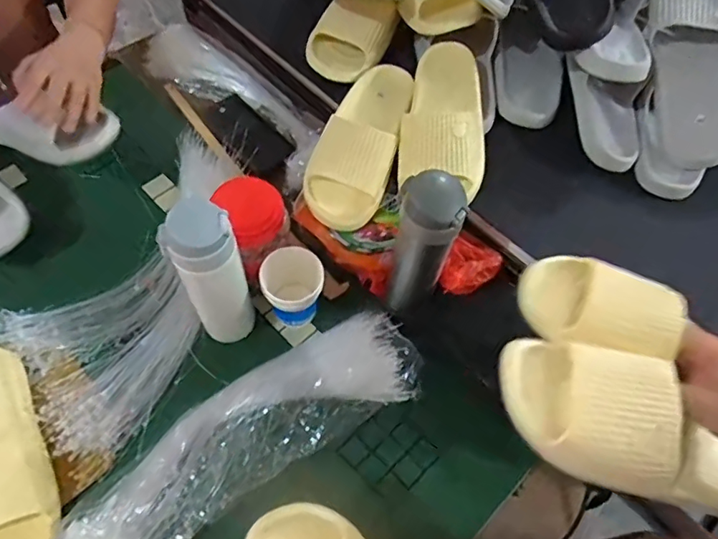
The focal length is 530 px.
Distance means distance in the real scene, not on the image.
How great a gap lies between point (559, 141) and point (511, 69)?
0.126m

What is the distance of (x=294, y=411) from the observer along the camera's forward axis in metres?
0.627

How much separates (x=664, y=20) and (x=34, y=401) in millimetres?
909

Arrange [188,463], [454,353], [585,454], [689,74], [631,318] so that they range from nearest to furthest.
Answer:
[585,454], [631,318], [188,463], [454,353], [689,74]

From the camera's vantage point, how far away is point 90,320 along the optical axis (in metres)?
0.673

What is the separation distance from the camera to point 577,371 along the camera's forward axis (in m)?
0.434

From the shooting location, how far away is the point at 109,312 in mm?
681

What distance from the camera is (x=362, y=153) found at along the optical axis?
0.655 m

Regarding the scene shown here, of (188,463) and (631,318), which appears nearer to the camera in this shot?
(631,318)

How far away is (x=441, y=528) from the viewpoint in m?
0.627

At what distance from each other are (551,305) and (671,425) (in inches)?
5.04

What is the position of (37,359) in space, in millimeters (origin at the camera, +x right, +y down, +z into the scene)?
(-391, 109, 647)

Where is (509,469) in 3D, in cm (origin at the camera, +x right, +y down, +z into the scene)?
(17.8, 23.7, 63.1)

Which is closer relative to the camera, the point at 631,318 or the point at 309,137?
the point at 631,318

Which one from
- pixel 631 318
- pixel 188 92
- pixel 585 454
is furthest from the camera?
pixel 188 92

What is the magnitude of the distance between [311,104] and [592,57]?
0.384 m

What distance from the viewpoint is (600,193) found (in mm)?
710

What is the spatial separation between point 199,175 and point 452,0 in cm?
43.5

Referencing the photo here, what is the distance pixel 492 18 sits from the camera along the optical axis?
71.3 centimetres

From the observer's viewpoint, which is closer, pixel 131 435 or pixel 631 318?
pixel 631 318

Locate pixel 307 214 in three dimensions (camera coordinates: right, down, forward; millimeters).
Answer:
(-66, -69, 674)

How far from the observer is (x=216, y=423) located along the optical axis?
1.980 feet

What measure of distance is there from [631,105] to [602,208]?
0.547 feet
